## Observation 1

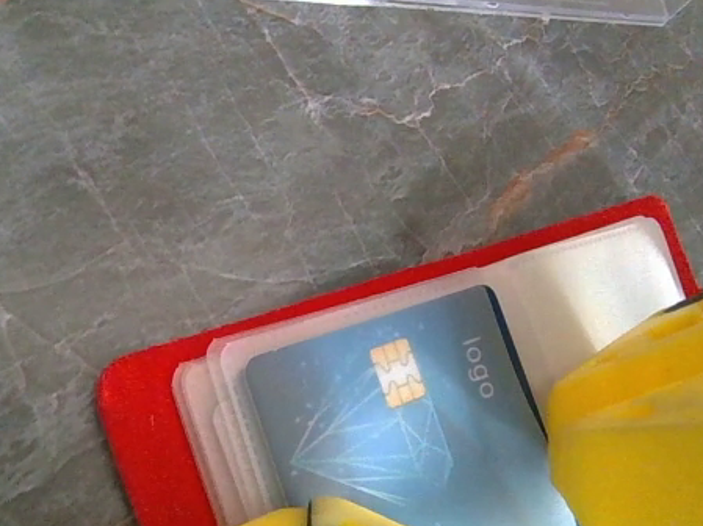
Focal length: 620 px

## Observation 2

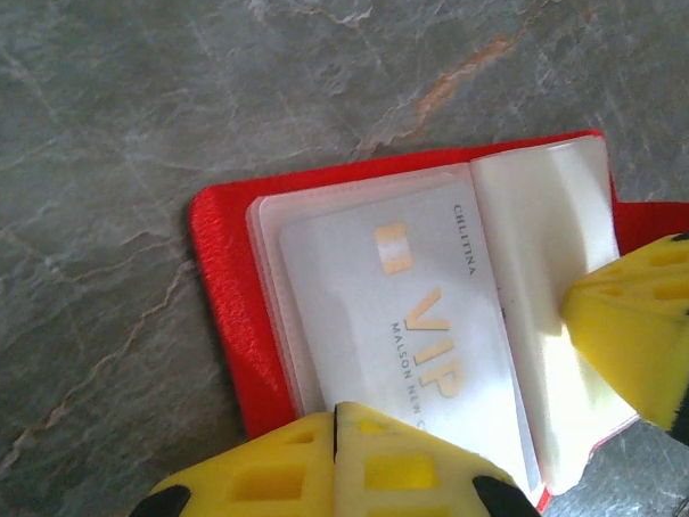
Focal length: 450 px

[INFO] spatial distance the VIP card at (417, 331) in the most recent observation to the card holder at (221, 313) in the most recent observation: 1.8 inches.
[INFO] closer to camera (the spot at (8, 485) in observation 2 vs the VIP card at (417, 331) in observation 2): The spot at (8, 485) in observation 2.
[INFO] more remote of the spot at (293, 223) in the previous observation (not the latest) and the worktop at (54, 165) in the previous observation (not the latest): The spot at (293, 223) in the previous observation (not the latest).
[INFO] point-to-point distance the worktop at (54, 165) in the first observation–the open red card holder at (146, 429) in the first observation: 1.8 inches.
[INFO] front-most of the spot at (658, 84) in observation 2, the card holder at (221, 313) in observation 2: The card holder at (221, 313) in observation 2.
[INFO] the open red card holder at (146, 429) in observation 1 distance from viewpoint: 3.6 inches.
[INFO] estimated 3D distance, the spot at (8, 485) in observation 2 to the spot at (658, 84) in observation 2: 10.3 inches.
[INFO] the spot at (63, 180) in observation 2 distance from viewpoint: 3.1 inches.
